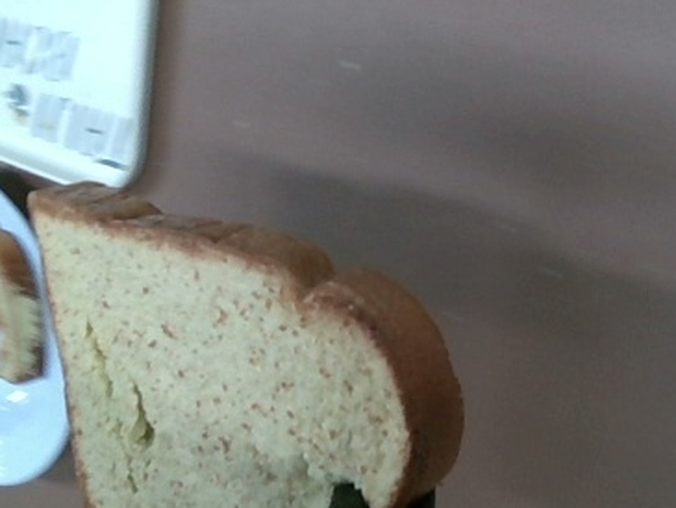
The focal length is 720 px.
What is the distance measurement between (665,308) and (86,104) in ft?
1.10

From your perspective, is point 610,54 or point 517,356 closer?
point 610,54

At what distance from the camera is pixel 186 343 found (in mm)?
176

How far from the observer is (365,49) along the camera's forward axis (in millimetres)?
336

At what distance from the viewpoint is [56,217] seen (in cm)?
20.8

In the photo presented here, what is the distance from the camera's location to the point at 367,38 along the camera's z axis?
0.33m

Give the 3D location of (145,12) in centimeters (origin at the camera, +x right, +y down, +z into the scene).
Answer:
(-10.1, -12.8, 39.6)

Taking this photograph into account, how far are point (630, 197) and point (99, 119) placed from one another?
298 millimetres

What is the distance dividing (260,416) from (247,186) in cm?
23.8

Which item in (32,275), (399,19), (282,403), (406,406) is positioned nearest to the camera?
(406,406)

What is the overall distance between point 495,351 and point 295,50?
0.17 m

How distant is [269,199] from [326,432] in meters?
0.24

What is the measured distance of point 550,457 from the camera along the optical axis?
325 mm

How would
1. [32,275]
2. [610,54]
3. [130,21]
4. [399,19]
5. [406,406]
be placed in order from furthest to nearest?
[32,275], [130,21], [399,19], [610,54], [406,406]

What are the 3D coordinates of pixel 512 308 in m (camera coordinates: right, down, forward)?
(0.080, 0.025, 0.321)

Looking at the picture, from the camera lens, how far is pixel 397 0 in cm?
32.3

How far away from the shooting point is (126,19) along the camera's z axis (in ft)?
1.32

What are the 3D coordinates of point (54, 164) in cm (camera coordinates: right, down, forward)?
(-16.9, -5.4, 45.7)

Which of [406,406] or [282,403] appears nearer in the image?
[406,406]

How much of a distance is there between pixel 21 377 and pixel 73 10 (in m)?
0.22

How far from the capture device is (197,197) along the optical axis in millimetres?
408

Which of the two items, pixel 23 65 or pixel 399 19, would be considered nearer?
pixel 399 19

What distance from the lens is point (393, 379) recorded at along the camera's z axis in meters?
0.14
